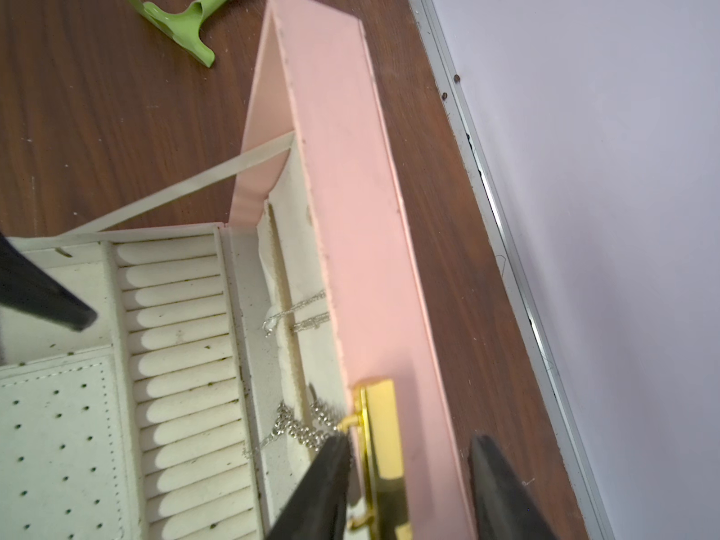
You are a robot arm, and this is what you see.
(1) What's the range from the camera to the point at (108,431)?
A: 22.7 centimeters B: 14.0 centimeters
Solution: A
(2) What's the range from the camera to the point at (563,297)?
A: 19.5 centimeters B: 32.7 centimeters
Solution: B
(3) What's the range from the camera to the point at (550,24)?
A: 12.4 centimeters B: 26.8 centimeters C: 2.7 centimeters D: 5.7 centimeters
Solution: B
(4) What's the range from the camera to the point at (104,501)?
A: 22.2 centimeters B: 37.6 centimeters
Solution: A
(5) What's the range from the camera to the point at (129,146)?
A: 16.8 centimeters B: 9.4 centimeters C: 29.9 centimeters
Solution: C
(6) What's the range from the camera to the point at (596,456)?
A: 55.1 centimeters B: 157.8 centimeters C: 32.6 centimeters D: 93.3 centimeters
Solution: C
(7) Can you measure the point at (596,456) to the point at (104,501)?
A: 46.5 centimeters B: 21.3 centimeters
Solution: A
